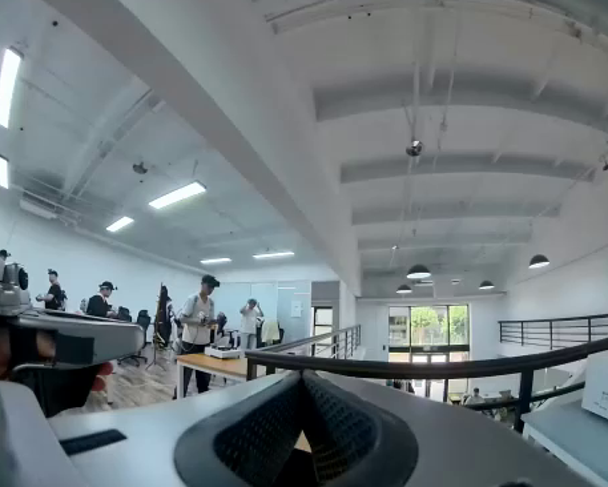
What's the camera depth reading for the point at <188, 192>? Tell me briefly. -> Somewhere near 9.0 ft.
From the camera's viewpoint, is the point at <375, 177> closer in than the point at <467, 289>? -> Yes
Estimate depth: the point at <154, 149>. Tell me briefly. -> Around 9.5 ft.
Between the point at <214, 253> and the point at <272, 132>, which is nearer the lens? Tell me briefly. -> That would be the point at <272, 132>.
